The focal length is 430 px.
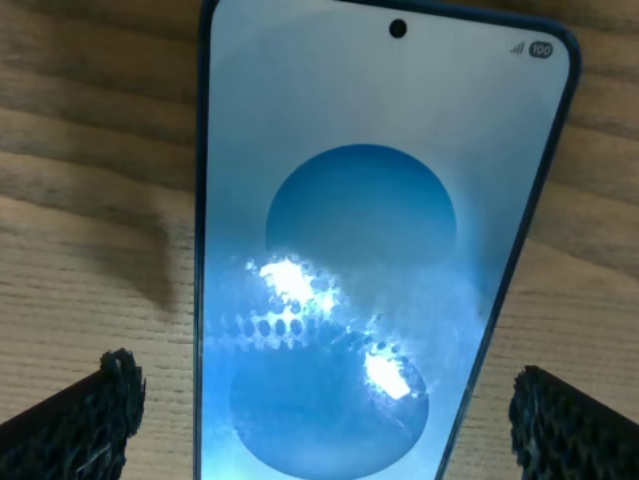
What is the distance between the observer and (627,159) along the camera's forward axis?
0.334 feet

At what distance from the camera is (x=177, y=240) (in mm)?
109

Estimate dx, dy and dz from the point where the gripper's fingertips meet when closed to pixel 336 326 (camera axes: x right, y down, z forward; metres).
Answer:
(0.004, -0.012, 0.015)

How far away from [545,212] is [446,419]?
0.065 meters

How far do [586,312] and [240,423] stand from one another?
103mm

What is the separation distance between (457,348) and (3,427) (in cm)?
9.8

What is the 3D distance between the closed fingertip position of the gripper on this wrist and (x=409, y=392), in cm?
3.5

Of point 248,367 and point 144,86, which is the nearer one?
point 144,86

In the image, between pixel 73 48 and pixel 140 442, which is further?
pixel 140 442

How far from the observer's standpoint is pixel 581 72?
94 millimetres

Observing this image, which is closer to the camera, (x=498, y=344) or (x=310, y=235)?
(x=310, y=235)

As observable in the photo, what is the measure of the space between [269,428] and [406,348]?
46mm

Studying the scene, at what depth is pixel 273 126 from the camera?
0.093 metres

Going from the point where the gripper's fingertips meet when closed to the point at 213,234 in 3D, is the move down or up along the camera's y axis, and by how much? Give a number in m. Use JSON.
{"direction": "up", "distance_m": 0.035}

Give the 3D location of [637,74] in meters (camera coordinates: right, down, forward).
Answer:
(0.071, -0.037, 0.094)

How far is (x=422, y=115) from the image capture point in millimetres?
92

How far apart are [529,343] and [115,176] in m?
0.119

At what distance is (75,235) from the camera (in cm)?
10.9

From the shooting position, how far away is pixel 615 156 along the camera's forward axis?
0.102 m

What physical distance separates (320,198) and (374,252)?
0.061 ft

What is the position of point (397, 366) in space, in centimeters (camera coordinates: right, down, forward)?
(2.1, 3.4, 11.6)

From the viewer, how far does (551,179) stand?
0.340 ft

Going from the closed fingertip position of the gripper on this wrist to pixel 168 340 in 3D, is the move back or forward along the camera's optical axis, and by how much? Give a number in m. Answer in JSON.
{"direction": "forward", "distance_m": 0.026}

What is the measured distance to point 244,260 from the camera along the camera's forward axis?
0.105 metres

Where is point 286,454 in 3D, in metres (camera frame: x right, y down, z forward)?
(-0.010, 0.063, 0.127)
